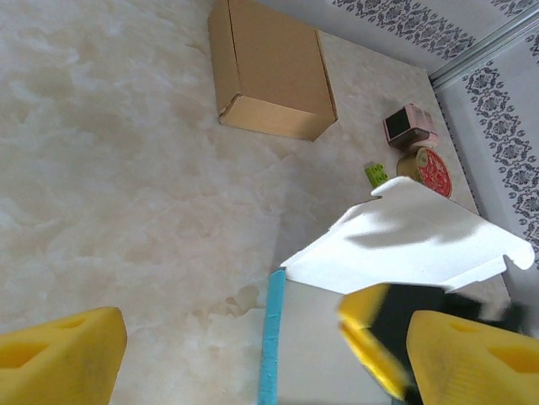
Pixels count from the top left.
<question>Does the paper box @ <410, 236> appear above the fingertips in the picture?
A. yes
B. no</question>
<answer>A.</answer>
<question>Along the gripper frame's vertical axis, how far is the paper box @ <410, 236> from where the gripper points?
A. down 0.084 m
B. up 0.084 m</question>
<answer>A.</answer>
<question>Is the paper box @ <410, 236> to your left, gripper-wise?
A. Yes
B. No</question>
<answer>B.</answer>
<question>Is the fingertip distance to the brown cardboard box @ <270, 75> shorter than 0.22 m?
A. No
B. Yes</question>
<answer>A.</answer>
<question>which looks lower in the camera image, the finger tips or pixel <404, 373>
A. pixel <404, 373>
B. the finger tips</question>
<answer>A.</answer>
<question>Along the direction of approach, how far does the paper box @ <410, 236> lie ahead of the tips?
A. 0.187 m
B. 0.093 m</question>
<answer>A.</answer>
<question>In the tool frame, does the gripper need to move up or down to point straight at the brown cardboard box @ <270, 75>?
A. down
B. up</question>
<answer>B.</answer>
